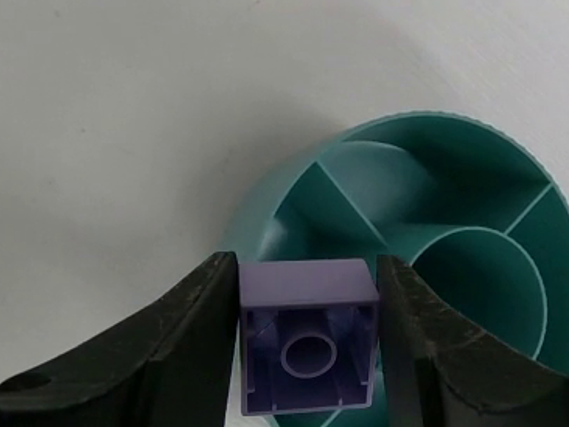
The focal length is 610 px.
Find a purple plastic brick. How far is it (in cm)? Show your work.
Pixel: (310, 309)
Edge pixels: (307, 262), (311, 411)
Size in the image = √((311 - 307)² + (411 - 262)²) = 149 px
Physical size ≈ 3.6 cm
Depth = focal length × physical size / size in the image = 610 × 3.6 / 149 = 14.7 cm
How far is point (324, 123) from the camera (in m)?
0.32
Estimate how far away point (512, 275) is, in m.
0.23
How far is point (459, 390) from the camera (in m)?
0.07
